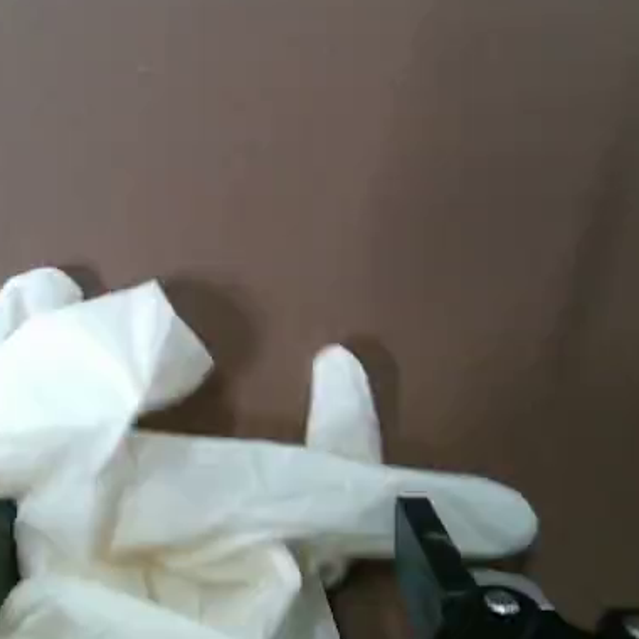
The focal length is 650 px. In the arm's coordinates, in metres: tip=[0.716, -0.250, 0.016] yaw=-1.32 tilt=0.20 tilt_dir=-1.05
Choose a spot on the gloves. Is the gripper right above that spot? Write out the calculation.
Gloves: at (76, 461)
Where the gripper would land: (212, 506)
Gap right in the picture ≈ -0.030 m
Gap up in the picture ≈ 0.020 m
Picture right, in the arm's axes = (cos(yaw), sin(yaw)) = (cos(-1.32), sin(-1.32)) = (0.248, -0.969)
Picture up, in the arm's axes = (-sin(yaw), cos(yaw)) = (0.969, 0.248)
Move = gap right × picture right + gap up × picture up = -0.030 × (0.248, -0.969) + 0.020 × (0.969, 0.248) = (0.012, 0.034) m
Goal = tip + move = (0.716, -0.250) + (0.012, 0.034) = (0.728, -0.216) m
Distance to move = √(0.012² + 0.034²) = 0.036 m
Lined up (within 0.02 m)? 0.036 ≥ 0.02, so no
